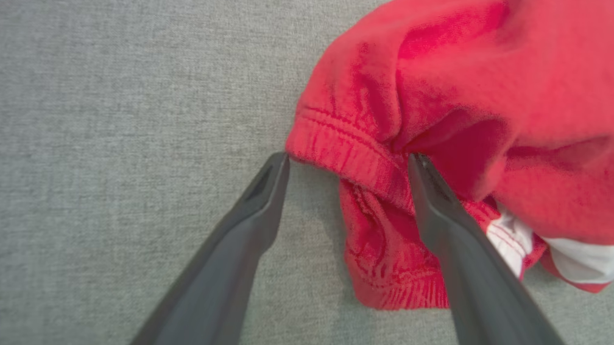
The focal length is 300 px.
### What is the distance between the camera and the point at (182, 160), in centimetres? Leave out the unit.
12.5

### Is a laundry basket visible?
Nope

